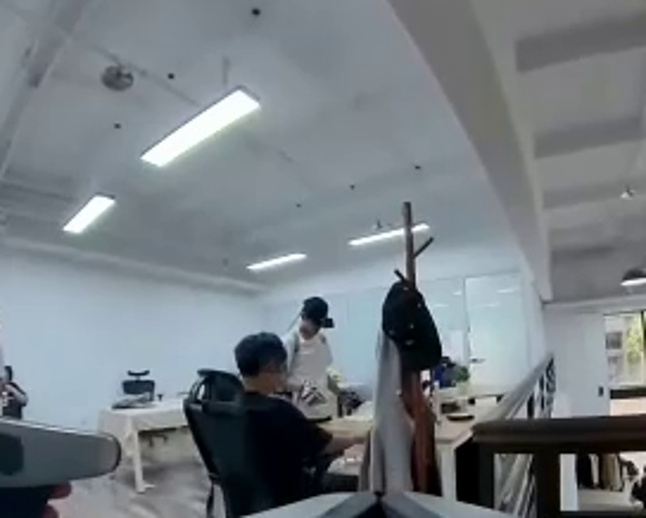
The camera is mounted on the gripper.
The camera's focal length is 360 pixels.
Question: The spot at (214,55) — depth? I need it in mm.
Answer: 2893 mm, roughly.

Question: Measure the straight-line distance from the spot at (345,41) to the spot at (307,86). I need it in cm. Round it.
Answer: Straight line: 63 cm.

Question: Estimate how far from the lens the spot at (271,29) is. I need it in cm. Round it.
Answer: Its depth is about 267 cm.

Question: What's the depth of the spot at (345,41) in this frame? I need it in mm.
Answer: Looks like 2800 mm.

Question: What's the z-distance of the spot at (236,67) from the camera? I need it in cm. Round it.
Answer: Close to 303 cm.

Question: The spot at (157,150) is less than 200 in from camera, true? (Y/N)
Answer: Y.

